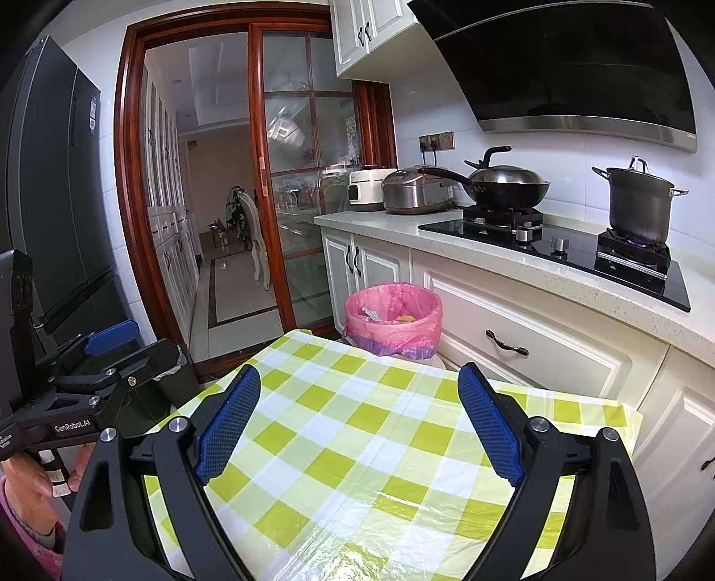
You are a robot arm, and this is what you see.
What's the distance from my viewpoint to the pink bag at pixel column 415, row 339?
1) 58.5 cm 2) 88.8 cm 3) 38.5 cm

1)

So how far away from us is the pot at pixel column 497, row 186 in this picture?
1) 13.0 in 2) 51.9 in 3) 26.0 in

3)

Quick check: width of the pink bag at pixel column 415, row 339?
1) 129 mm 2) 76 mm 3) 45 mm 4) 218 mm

4)

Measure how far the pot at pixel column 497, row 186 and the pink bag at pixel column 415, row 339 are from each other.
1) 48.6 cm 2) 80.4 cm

1)

